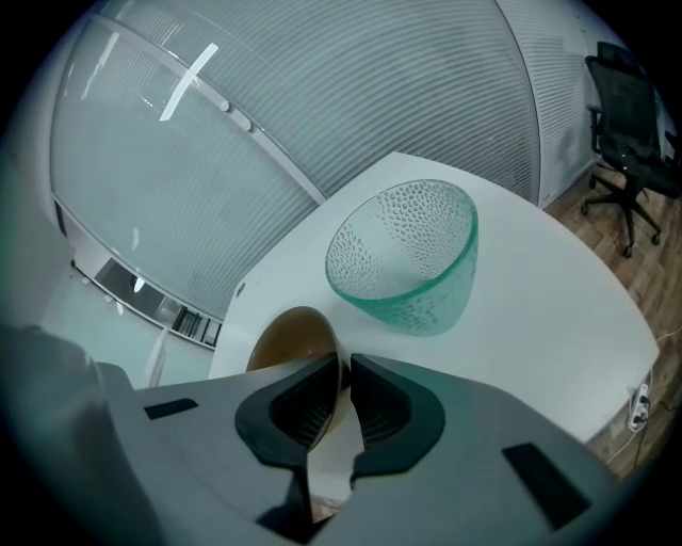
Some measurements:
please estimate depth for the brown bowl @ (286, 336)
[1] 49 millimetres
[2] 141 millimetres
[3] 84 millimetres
2
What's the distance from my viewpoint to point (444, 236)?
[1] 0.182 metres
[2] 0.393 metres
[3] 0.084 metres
3
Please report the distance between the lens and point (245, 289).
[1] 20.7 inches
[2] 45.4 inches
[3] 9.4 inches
1
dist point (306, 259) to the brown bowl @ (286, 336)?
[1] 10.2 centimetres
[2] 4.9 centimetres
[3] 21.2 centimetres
3
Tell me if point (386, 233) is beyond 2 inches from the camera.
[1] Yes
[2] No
1
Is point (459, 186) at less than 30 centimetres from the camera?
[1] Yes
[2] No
1
